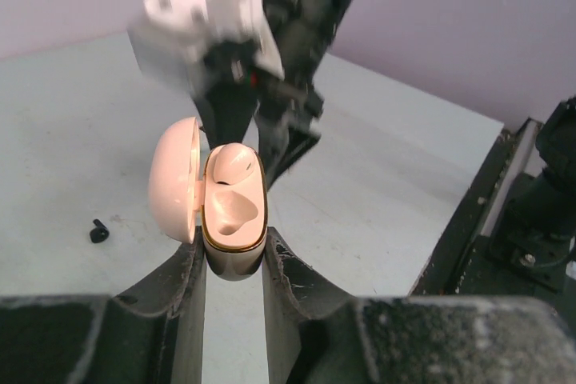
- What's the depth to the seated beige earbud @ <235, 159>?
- 126 millimetres
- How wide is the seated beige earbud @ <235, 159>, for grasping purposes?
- 15 millimetres
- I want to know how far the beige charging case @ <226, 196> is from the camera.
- 122 millimetres
